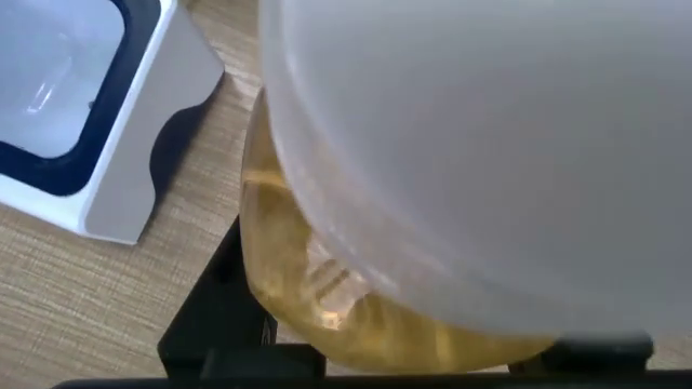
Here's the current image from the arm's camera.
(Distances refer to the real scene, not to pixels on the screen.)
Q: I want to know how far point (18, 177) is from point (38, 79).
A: 3.8 centimetres
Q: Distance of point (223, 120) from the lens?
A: 19.4 centimetres
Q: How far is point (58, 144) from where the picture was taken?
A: 13.1 centimetres
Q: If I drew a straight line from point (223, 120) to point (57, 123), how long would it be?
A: 7.6 centimetres
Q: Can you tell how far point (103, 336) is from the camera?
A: 18.1 centimetres
